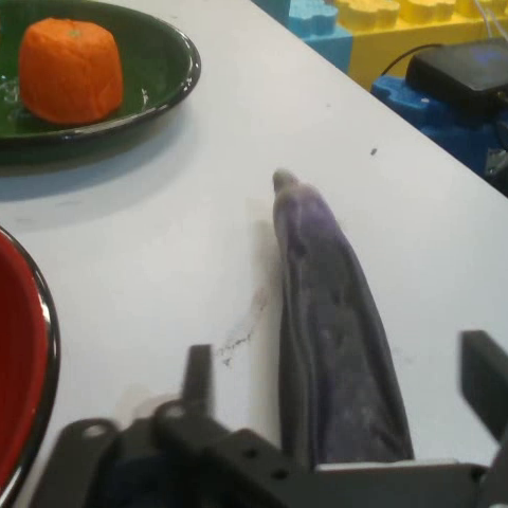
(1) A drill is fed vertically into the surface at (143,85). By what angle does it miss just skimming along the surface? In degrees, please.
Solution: 68
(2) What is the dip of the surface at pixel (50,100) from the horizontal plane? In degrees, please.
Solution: 89
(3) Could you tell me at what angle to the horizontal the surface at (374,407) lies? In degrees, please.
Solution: 9
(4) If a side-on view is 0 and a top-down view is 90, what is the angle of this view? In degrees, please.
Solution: 39
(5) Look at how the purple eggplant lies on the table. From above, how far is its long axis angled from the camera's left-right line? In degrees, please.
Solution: 87
